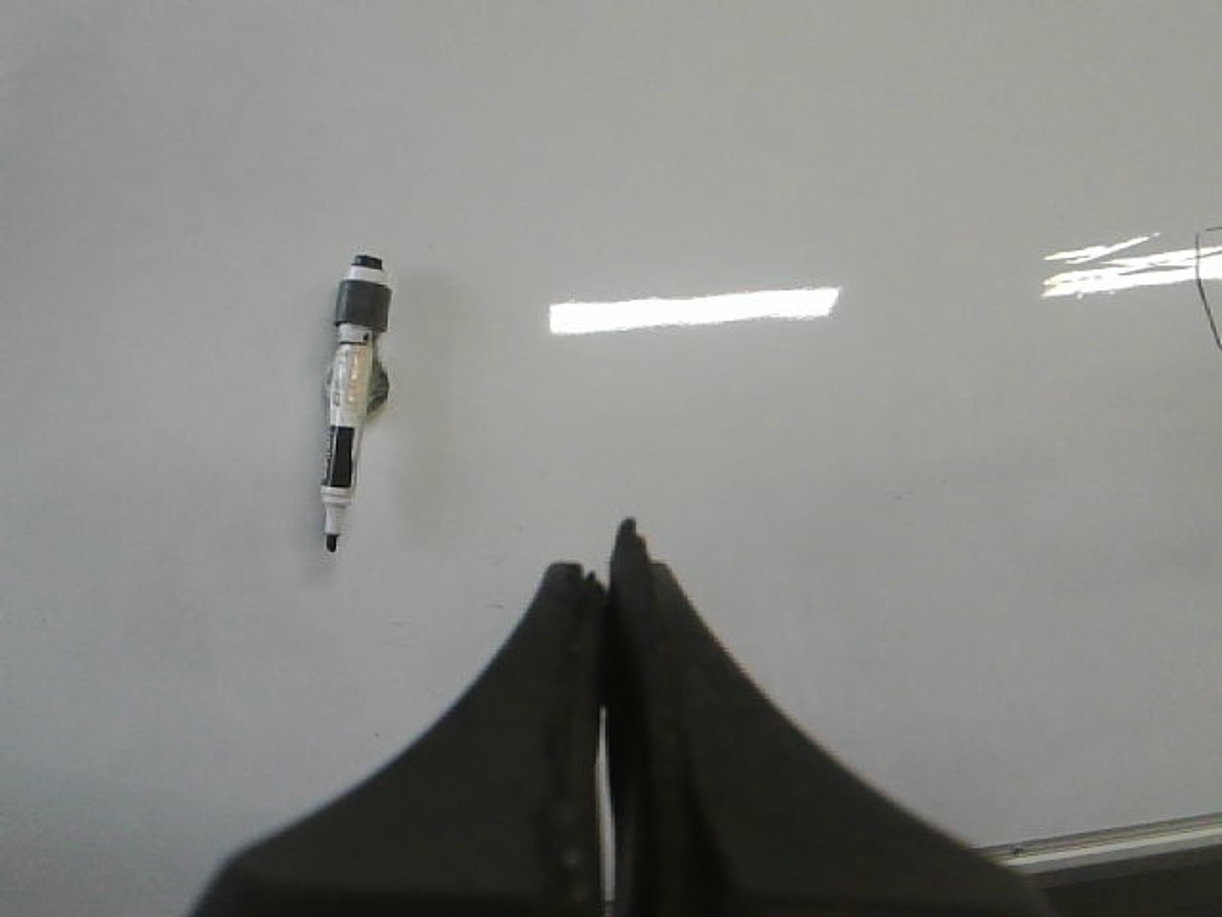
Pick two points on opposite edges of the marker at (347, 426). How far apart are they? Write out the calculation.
Actual span ≈ 13.8 cm
Edge pixels: (332, 551), (368, 257)
Apparent span = √((368 - 332)² + (551 - 257)²) = 296 px
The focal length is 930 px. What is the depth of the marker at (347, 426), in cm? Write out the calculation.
Distance = focal length · actual span / apparent span = 930 · 13.8 / 296 = 43.4 cm
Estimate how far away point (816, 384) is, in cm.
48.3
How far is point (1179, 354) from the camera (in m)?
0.502
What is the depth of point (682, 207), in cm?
47.1
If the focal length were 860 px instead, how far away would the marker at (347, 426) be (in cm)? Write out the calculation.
Distance = focal length · actual span / apparent span = 860 · 13.8 / 296 = 40.1 cm
